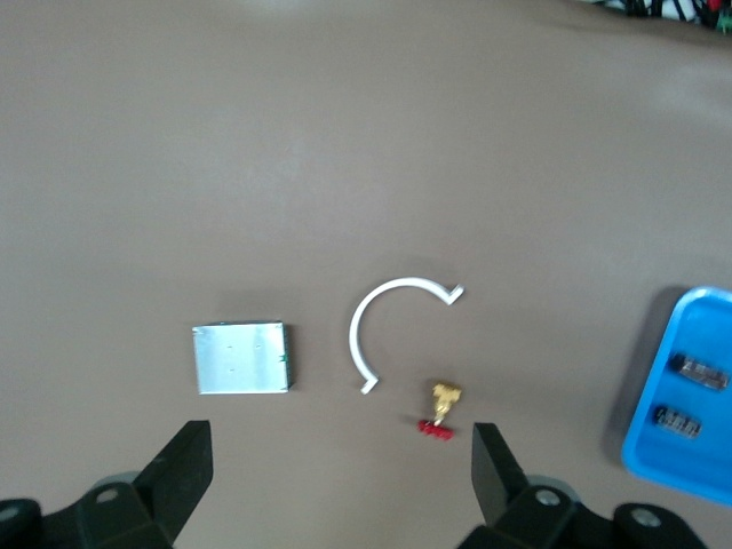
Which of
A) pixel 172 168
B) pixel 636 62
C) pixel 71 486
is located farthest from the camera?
pixel 71 486

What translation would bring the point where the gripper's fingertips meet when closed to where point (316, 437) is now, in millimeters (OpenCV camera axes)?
(-69, 174, 496)

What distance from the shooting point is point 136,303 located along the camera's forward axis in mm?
675

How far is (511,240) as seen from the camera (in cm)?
60.8

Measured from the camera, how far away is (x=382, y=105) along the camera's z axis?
0.614 metres

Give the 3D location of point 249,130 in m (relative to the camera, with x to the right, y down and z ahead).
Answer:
(-0.172, -0.214, 0.636)

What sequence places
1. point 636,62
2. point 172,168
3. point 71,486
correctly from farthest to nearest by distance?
1. point 71,486
2. point 172,168
3. point 636,62

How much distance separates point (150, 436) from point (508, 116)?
71.3 cm

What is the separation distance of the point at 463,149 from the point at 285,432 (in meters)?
0.486

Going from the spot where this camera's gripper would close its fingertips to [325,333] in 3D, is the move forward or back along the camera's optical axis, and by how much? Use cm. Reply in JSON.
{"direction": "forward", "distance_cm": 48.3}

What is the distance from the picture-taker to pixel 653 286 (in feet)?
1.946

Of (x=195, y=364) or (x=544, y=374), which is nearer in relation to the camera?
(x=544, y=374)

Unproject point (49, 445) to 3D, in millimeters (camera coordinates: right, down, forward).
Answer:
(-515, 268, 708)

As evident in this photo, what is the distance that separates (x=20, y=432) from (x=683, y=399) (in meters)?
1.002

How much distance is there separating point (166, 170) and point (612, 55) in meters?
0.639

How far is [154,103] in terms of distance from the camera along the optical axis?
0.648 metres

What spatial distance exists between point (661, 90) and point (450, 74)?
0.275 metres

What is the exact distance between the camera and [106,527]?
92 mm

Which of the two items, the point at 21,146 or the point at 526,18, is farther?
the point at 21,146

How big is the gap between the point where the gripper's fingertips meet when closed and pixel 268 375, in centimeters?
48.2

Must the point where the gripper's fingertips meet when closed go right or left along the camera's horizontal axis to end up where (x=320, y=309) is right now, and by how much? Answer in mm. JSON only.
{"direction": "left", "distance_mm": 61}

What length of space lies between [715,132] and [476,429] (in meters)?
0.642

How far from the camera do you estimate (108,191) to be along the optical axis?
2.185 feet

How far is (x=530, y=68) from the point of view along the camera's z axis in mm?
589

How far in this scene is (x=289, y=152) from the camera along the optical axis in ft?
2.074

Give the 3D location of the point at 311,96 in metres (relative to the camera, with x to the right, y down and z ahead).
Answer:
(-0.082, -0.258, 0.623)
